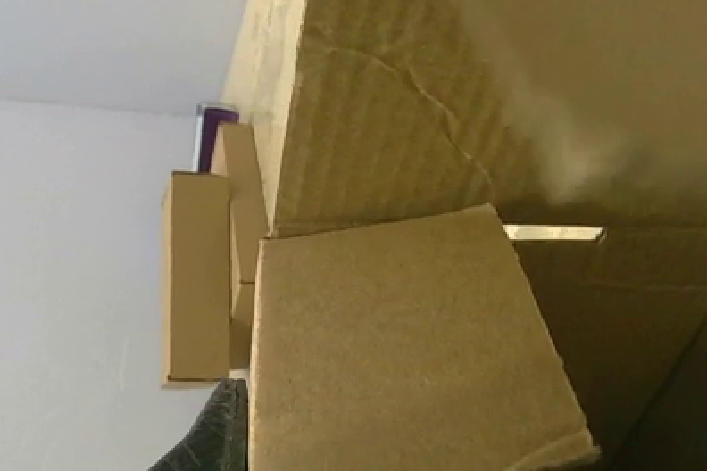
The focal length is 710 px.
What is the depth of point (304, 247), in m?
0.112
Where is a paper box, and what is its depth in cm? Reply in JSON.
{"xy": [407, 357], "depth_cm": 9.4}
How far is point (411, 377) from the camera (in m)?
0.092
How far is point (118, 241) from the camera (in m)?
0.848
